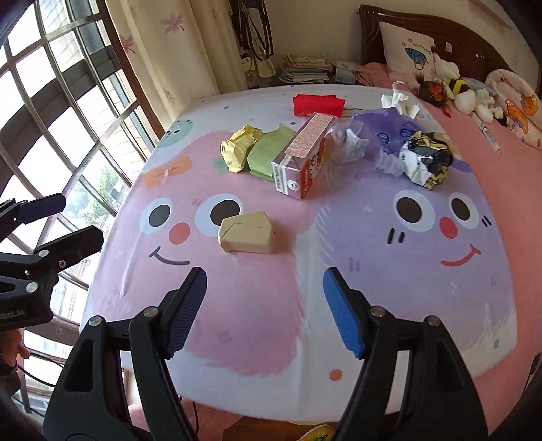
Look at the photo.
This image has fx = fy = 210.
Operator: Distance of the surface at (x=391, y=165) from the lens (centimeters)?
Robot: 25.0 cm.
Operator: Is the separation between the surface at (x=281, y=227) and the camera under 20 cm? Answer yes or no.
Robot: No.
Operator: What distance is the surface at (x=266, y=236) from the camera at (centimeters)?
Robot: 22.4 cm.
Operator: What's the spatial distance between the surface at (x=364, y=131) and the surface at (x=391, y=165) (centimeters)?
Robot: 6.1 cm.
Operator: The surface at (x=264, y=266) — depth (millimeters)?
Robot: 229 mm.
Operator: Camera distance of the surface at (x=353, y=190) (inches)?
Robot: 10.5 in.
